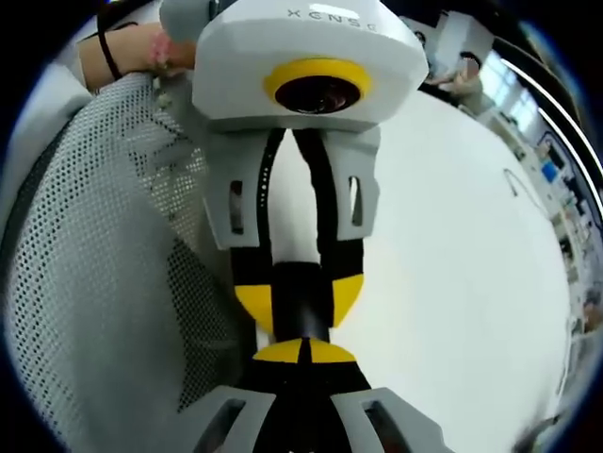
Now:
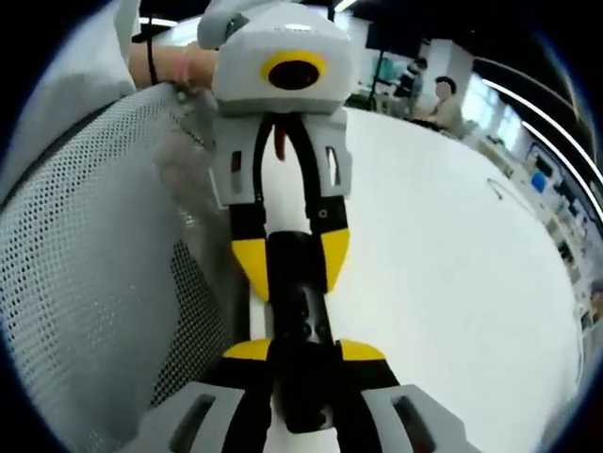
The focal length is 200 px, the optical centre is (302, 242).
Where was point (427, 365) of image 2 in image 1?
[419, 388]
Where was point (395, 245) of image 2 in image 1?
[410, 264]
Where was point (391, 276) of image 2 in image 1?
[402, 301]
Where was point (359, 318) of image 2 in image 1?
[366, 348]
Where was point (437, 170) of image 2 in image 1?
[458, 160]
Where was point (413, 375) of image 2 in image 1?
[405, 396]
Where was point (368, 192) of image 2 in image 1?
[387, 192]
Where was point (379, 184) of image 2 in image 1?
[398, 180]
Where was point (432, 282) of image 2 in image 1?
[440, 306]
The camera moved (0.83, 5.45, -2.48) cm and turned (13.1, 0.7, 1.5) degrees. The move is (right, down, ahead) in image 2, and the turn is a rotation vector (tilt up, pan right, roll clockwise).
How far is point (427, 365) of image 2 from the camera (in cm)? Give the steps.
In image 1: (419, 388)
Lens distortion: too large to triangulate
Depth by eye: about 11.4 cm
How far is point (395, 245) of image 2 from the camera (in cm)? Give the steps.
In image 1: (410, 264)
Lens distortion: too large to triangulate
Depth by eye: about 19.2 cm
